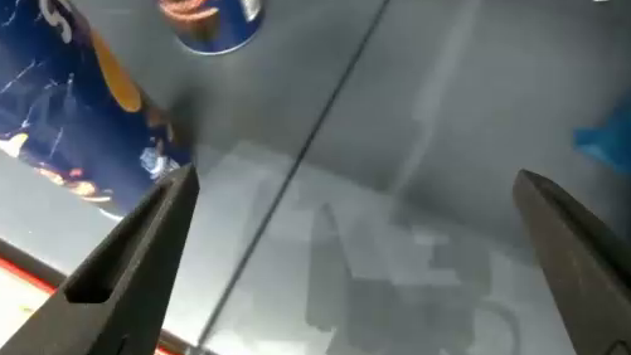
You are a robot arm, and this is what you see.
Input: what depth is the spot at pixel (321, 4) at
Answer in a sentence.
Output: Measured from the camera, the spot at pixel (321, 4) is 33.0 centimetres away.
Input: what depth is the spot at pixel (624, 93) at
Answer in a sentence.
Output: Measured from the camera, the spot at pixel (624, 93) is 26.4 centimetres away.
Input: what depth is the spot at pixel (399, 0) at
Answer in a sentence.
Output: Measured from the camera, the spot at pixel (399, 0) is 32.2 centimetres away.
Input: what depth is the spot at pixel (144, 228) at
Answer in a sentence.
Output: Measured from the camera, the spot at pixel (144, 228) is 9.7 centimetres away.
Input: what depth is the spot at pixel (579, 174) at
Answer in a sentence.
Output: Measured from the camera, the spot at pixel (579, 174) is 24.5 centimetres away.
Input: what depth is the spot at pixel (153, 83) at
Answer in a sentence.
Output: Measured from the camera, the spot at pixel (153, 83) is 31.3 centimetres away.
